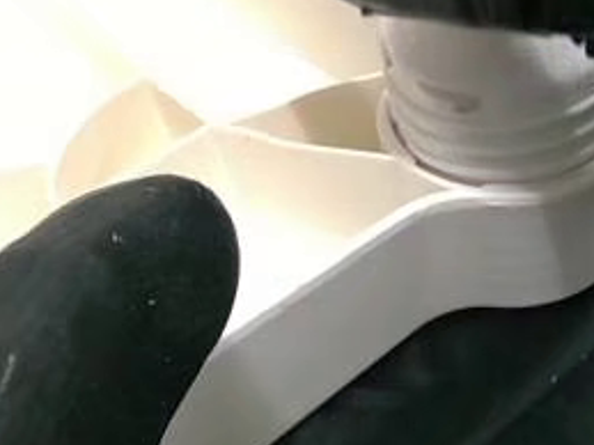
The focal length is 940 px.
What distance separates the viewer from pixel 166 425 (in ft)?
0.287

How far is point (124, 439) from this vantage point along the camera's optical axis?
76mm

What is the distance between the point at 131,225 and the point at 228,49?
0.178m

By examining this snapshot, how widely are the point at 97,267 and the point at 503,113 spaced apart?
108 mm

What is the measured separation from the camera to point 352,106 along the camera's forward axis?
208 mm

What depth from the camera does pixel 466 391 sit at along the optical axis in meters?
0.187

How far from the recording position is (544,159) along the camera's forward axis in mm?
173

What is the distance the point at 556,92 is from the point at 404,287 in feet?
0.163

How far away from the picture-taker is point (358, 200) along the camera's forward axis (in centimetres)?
20.0

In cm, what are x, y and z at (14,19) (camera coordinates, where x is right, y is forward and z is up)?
(-8.6, 29.8, 6.3)

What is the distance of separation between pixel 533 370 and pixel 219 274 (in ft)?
0.346

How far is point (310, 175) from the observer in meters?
0.204

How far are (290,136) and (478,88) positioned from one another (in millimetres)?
57

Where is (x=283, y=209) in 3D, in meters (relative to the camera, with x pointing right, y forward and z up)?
(-0.003, 0.212, 0.003)

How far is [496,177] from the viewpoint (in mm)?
178

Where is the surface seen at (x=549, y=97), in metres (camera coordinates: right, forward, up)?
(0.046, 0.166, 0.023)

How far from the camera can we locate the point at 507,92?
16.6 centimetres
